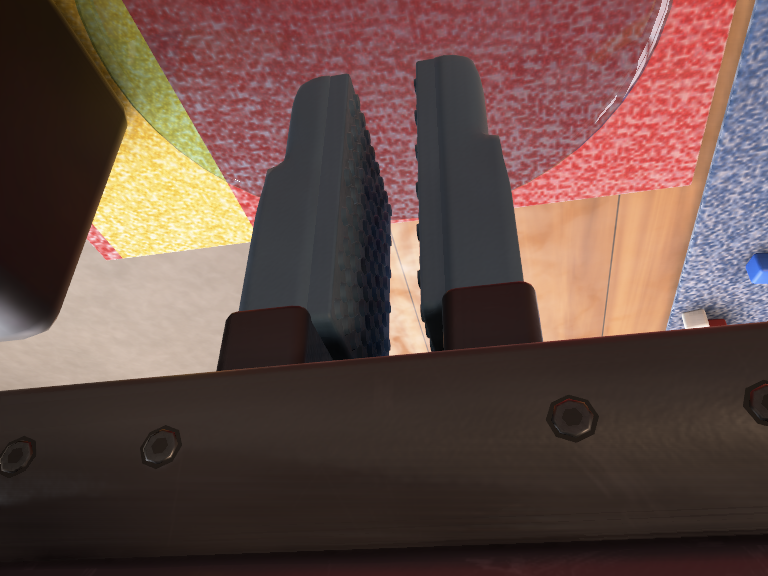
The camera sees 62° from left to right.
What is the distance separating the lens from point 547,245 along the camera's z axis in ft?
1.78

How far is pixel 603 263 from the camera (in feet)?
1.84

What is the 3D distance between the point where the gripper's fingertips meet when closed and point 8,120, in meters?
0.27

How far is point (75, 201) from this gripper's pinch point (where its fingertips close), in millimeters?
286

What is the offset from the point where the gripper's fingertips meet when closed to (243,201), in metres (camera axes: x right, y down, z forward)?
(-0.112, -0.038, 0.368)

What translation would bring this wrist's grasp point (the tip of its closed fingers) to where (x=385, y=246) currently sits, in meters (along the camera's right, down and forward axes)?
(-0.003, 0.020, 0.001)

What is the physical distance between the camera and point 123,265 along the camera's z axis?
180.7 centimetres

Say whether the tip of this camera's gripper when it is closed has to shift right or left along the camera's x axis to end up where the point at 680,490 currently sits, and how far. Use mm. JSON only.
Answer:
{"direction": "right", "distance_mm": 22}

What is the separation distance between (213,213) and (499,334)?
18.18 inches

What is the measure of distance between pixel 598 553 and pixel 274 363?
42 mm

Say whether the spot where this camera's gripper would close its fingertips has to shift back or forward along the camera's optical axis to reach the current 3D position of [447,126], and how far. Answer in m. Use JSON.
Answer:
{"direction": "back", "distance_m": 0.029}

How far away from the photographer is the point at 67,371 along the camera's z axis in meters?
2.34

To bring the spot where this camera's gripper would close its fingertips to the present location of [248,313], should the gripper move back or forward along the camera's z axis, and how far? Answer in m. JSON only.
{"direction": "back", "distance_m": 0.044}

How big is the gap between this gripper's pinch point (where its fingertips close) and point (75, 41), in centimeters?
32.4

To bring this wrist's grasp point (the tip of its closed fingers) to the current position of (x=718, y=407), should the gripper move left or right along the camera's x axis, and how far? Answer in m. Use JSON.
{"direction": "right", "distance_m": 0.028}

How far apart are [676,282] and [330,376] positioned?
1.901ft

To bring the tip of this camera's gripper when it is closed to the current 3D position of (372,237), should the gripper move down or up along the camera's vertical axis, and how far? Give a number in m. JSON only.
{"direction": "down", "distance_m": 0.019}

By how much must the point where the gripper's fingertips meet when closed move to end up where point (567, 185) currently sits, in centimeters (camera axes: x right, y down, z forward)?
(13.2, -4.7, 34.9)

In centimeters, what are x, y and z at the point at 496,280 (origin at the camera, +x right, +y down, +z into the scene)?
(1.4, -0.1, 8.1)

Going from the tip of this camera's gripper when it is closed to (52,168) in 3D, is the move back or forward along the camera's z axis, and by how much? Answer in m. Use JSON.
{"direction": "forward", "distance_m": 0.211}
